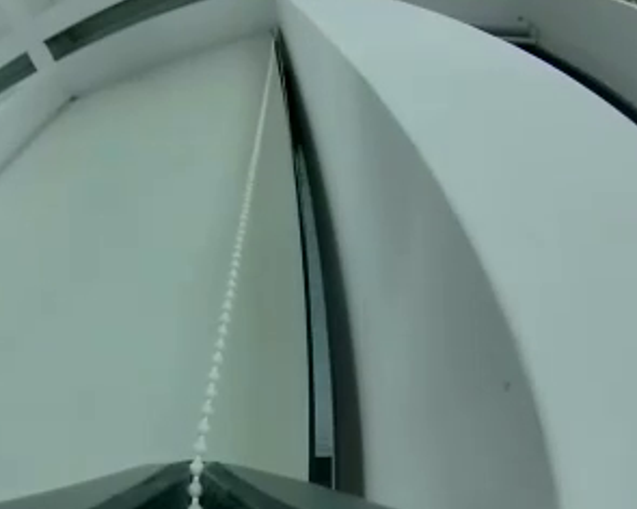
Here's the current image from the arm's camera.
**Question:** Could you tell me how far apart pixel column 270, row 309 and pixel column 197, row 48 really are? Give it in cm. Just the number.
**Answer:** 104.4

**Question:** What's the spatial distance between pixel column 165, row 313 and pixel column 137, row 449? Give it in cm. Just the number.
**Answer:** 10.7

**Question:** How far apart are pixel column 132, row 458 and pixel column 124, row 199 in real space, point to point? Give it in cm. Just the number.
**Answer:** 31.6

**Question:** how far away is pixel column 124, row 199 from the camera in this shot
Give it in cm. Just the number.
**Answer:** 35.7

